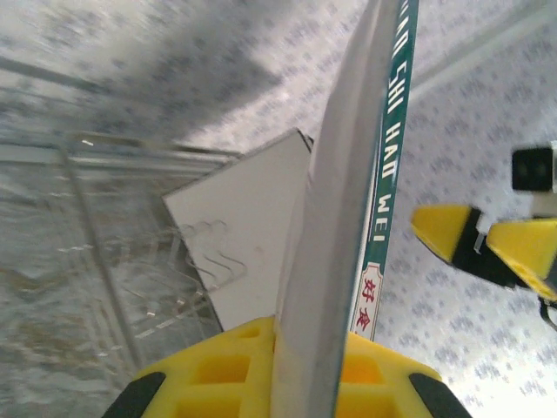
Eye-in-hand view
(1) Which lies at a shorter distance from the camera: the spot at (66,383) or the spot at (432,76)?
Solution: the spot at (66,383)
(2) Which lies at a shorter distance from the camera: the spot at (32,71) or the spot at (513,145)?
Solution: the spot at (32,71)
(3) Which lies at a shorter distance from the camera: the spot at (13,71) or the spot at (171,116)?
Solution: the spot at (13,71)
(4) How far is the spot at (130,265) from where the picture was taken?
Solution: 42.0 cm
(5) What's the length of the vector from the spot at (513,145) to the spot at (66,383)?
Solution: 84.9 cm
